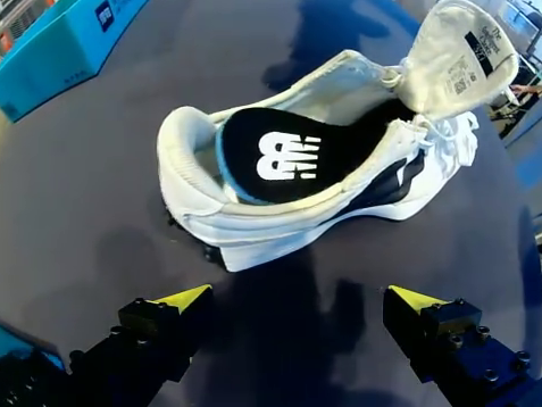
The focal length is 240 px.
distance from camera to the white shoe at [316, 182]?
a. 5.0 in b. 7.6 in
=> a
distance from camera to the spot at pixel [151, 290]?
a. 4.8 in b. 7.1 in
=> b
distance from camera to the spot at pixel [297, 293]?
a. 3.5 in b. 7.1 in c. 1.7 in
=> b
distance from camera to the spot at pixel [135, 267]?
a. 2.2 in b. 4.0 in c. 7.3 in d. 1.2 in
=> c
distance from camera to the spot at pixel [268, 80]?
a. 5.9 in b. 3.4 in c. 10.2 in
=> c
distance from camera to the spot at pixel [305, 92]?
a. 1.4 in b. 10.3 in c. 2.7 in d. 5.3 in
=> d
